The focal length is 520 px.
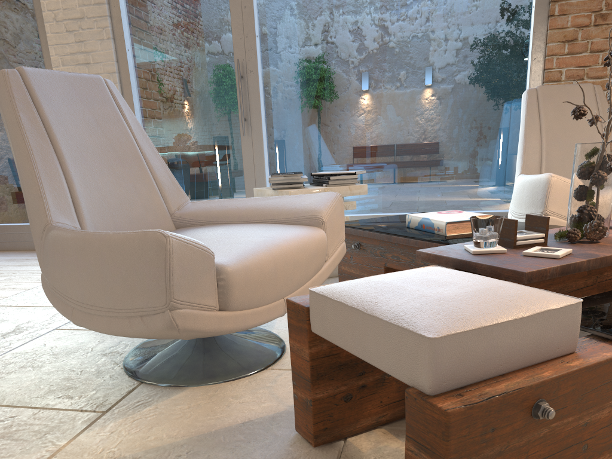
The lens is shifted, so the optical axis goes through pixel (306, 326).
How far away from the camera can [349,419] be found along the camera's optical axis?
127 centimetres

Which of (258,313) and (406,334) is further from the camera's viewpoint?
(258,313)

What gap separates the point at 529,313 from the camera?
2.87ft

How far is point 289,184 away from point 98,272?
170 cm

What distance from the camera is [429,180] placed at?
375 cm

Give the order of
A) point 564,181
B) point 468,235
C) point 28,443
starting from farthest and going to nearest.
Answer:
point 564,181, point 468,235, point 28,443

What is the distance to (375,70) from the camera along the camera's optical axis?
3.60m

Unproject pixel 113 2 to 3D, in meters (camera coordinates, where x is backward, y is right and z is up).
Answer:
(-3.77, -1.39, 2.35)

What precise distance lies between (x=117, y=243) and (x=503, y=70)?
317 centimetres

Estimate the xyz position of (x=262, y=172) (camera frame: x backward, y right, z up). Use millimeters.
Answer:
(-3928, -327, 1162)

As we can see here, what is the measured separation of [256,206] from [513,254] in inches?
39.8

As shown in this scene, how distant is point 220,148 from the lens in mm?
4003

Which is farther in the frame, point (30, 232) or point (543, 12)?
point (30, 232)

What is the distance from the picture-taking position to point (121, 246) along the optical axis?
125cm

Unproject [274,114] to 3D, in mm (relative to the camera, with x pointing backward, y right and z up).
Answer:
(-3839, -231, 1563)

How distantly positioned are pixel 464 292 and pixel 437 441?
0.29 m

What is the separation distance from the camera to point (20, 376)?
5.87 feet

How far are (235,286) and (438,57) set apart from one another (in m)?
2.90

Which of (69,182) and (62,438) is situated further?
(69,182)

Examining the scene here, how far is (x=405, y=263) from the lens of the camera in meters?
2.18

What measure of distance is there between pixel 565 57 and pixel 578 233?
7.89 feet

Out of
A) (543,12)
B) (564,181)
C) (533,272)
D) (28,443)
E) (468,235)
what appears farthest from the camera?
(543,12)

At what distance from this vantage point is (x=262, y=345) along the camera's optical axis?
6.14 feet
